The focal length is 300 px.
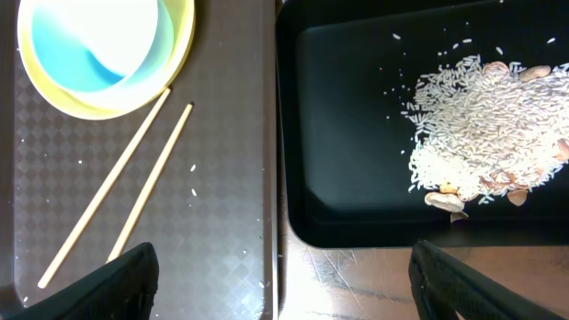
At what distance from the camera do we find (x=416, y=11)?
0.239 m

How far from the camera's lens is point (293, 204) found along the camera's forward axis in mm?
237

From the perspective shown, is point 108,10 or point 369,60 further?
point 108,10

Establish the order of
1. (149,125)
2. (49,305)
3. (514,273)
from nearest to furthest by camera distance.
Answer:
(49,305) < (514,273) < (149,125)

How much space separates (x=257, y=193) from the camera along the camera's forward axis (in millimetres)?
262

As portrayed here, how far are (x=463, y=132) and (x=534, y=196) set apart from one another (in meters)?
0.069

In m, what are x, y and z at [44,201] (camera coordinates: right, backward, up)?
(-0.250, -0.302, -0.044)

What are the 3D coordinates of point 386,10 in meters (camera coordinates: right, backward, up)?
(0.081, -0.238, 0.119)

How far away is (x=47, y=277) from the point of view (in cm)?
30.0

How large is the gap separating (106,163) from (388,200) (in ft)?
0.874

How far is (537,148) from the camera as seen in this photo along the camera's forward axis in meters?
0.219

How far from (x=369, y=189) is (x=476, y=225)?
0.271ft

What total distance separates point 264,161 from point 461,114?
162 mm

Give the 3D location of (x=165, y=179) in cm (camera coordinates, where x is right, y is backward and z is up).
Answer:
(-11.3, -27.9, -1.9)

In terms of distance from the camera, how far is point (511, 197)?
8.91 inches

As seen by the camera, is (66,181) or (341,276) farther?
(66,181)

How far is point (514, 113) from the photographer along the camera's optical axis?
223 mm

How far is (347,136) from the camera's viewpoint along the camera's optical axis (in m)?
0.250

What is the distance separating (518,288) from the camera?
23.1 centimetres

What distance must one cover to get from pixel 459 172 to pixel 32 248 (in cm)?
41.3

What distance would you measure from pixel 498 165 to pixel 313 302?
18.1 centimetres

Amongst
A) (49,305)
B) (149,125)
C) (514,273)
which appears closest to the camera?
(49,305)
